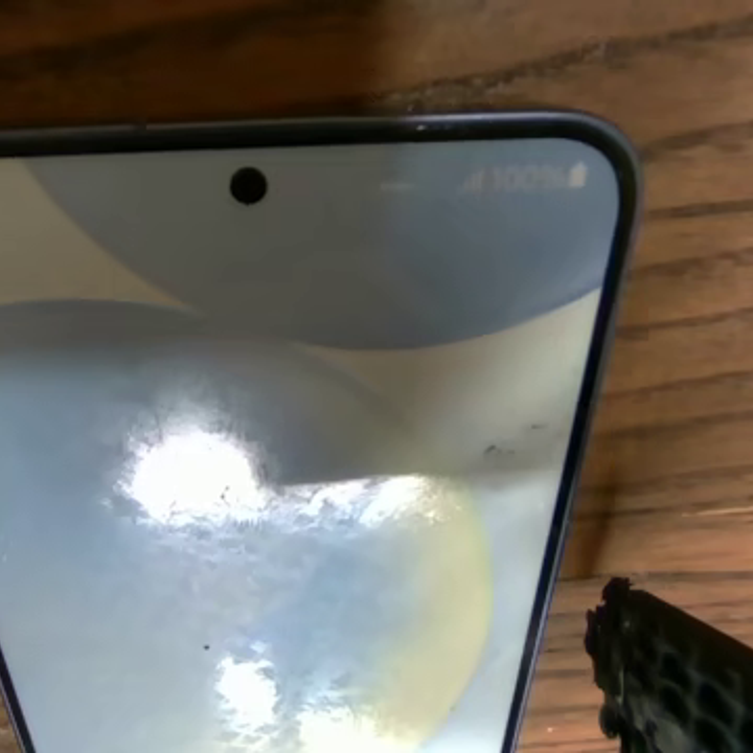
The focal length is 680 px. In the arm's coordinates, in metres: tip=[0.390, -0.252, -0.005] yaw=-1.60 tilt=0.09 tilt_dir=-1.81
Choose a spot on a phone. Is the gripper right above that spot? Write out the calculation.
Phone: pixel (245, 327)
Spot straight below the gripper: (275, 618)
Offset right in the image ≈ -0.003 m
Offset up in the image ≈ 0.045 m
Image right, in the arm's axes = (cos(yaw), sin(yaw)) = (cos(-1.60), sin(-1.60)) = (-0.029, -1.000)
Image up, in the arm's axes = (-sin(yaw), cos(yaw)) = (1.000, -0.029)
Move = offset right · image right + offset up · image up = -0.003 · (-0.029, -1.000) + 0.045 · (1.000, -0.029) = (0.045, 0.002) m
Target = tip + move = (0.390, -0.252) + (0.045, 0.002) = (0.435, -0.250) m
Length of the move = √(0.045² + 0.002²) = 0.045 m
Lined up (within 0.02 m)? 0.045 ≥ 0.02, so no
